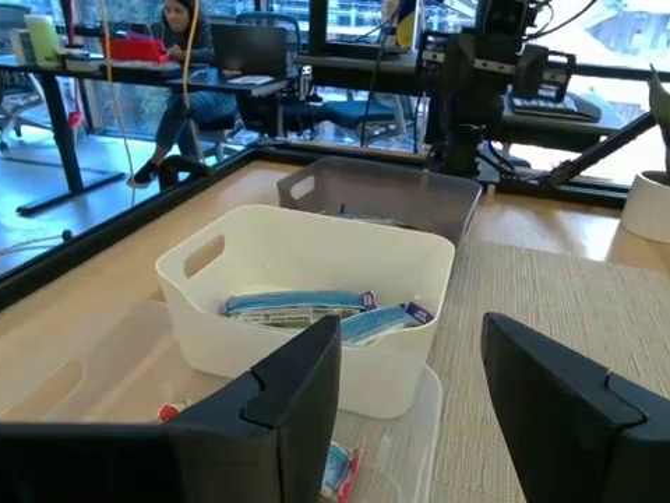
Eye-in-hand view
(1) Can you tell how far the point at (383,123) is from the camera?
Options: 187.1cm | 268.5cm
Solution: 268.5cm
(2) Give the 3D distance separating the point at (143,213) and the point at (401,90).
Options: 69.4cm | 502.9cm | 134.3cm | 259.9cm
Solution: 69.4cm
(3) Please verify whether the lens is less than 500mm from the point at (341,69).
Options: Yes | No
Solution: No
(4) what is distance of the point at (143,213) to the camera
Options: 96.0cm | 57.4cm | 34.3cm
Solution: 57.4cm
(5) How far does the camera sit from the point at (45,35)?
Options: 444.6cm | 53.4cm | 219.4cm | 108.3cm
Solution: 219.4cm
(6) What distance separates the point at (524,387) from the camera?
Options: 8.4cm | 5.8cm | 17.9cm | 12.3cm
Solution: 8.4cm
